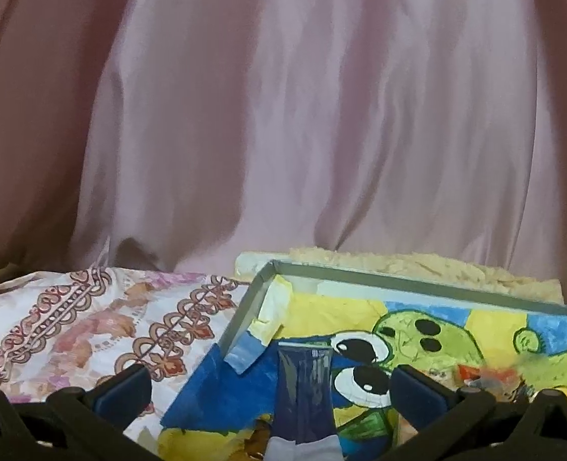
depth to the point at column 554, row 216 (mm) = 426
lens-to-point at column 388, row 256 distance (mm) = 475
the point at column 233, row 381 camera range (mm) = 240
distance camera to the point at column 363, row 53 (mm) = 414
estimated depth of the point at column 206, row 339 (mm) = 303
